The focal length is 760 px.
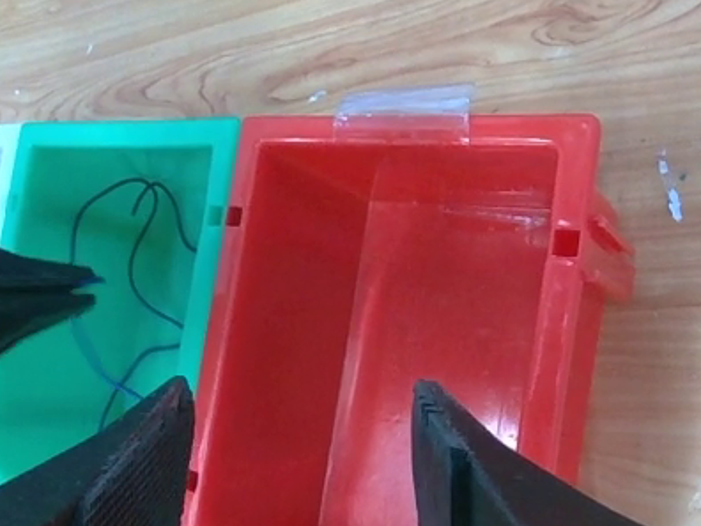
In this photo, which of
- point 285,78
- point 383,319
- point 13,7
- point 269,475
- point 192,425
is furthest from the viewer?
point 13,7

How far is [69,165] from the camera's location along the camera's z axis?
325 mm

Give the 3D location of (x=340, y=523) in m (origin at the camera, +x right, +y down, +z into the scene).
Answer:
(-0.004, 0.106, 0.304)

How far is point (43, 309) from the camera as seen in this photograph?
24.7 cm

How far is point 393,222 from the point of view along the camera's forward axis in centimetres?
31.3

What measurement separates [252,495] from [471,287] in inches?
4.41

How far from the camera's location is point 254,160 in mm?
256

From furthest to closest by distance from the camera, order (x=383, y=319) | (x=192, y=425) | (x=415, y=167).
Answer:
1. (x=383, y=319)
2. (x=415, y=167)
3. (x=192, y=425)

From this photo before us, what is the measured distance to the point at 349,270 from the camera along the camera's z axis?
1.017 feet

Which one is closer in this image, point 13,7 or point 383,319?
point 383,319

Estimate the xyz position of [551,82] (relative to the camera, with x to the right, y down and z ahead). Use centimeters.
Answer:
(7.6, -6.8, 29.2)

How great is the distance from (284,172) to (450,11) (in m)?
0.110

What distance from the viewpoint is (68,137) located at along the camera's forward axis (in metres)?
0.306

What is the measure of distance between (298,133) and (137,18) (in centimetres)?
21.6

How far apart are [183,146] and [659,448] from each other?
0.195m

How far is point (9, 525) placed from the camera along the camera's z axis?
76 millimetres

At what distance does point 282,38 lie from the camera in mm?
363

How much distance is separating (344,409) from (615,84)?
0.162 m

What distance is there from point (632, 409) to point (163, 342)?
21.6 centimetres

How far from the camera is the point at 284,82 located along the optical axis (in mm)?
358

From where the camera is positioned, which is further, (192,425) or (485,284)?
(485,284)

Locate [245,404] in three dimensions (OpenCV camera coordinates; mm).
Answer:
(-36, 49, 260)
